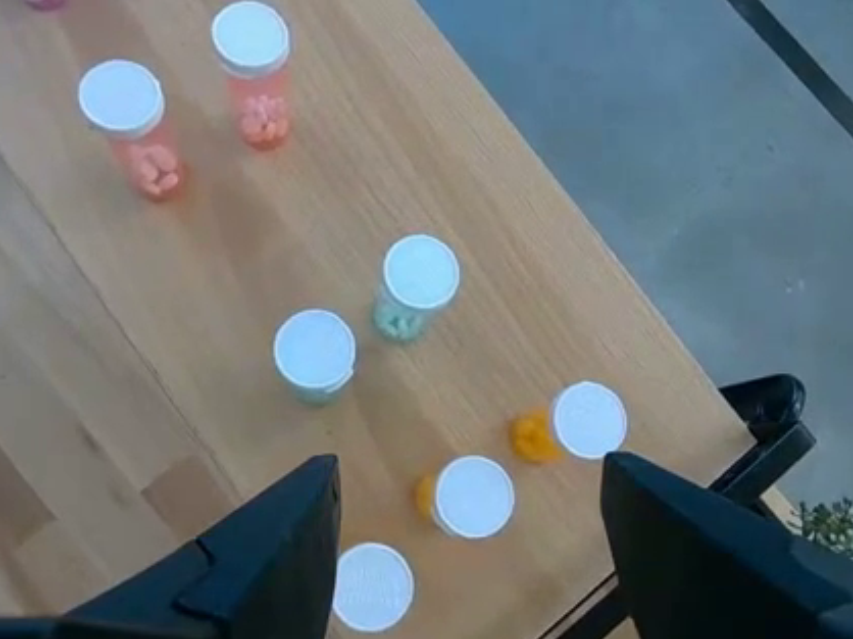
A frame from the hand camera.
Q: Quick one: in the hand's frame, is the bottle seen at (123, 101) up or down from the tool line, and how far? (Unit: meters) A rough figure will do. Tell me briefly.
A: 0.06 meters up in the wrist view.
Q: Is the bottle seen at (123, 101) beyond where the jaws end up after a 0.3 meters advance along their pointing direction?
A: no
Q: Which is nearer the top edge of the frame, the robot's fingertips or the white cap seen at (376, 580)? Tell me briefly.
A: The robot's fingertips are nearer the top of the frame than the white cap seen at (376, 580).
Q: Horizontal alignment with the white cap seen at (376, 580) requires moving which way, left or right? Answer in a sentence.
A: For the white cap seen at (376, 580), it's left.
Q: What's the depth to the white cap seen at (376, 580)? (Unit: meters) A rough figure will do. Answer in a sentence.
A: It's 0.20 meters away.
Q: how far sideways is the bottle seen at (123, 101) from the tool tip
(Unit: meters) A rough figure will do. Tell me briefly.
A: Maybe 0.11 meters to the left.
